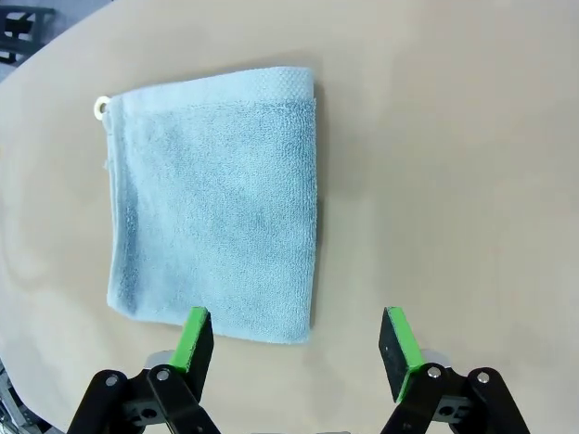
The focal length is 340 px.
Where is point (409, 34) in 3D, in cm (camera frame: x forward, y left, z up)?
(18.0, -7.5, 11.4)

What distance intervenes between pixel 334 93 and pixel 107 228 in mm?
231

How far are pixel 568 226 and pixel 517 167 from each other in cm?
5.7

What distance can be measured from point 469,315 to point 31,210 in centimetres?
46.1

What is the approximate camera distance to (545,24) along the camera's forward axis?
147 millimetres

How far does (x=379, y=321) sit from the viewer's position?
0.221m

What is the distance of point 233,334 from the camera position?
250mm

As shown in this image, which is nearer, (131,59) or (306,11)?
(306,11)

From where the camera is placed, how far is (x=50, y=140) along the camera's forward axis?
0.949ft

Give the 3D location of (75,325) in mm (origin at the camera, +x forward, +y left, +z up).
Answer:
(335, 260, -130)

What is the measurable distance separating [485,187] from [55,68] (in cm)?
40.8

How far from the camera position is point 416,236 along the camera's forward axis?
20.3 centimetres

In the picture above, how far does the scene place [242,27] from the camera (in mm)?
210

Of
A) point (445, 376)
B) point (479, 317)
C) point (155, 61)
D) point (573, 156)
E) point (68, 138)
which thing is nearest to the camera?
point (445, 376)

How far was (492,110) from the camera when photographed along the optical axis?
17.3 cm

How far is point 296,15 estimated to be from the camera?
198 mm

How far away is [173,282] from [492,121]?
0.264 meters

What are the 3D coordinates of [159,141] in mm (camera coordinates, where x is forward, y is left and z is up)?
(244, 101, 59)

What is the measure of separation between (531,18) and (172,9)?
26.4 centimetres

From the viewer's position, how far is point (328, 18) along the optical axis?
7.56 inches

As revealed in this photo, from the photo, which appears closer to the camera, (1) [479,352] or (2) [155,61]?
(1) [479,352]

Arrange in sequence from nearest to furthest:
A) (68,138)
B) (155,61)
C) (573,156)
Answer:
(573,156) < (155,61) < (68,138)

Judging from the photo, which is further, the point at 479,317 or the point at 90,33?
the point at 90,33
